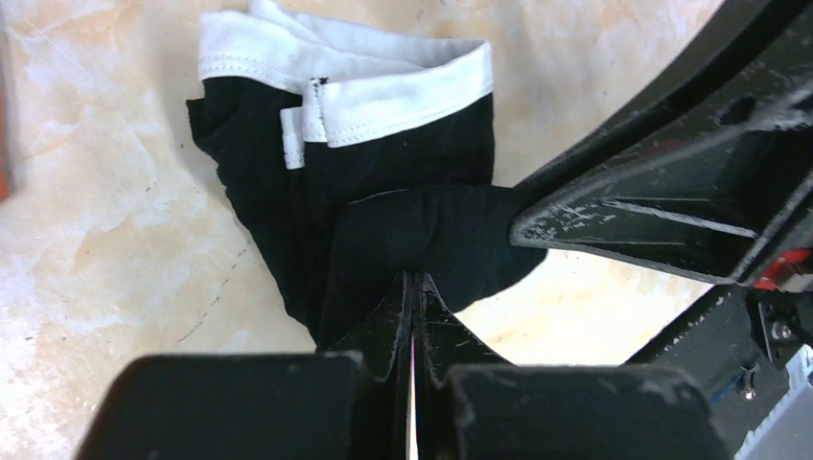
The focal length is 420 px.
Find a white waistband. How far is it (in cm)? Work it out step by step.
Position in the image: (405, 79)
Opposite edges: (199, 54), (469, 104)
Apparent size = √((469 - 199)² + (104 - 54)²) = 275 px
Real size ≈ 9.1 cm
Depth = focal length × real size / apparent size = 420 × 9.1 / 275 = 13.9 cm
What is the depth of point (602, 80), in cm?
23.0
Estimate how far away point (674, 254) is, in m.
0.153
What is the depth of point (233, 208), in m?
0.150
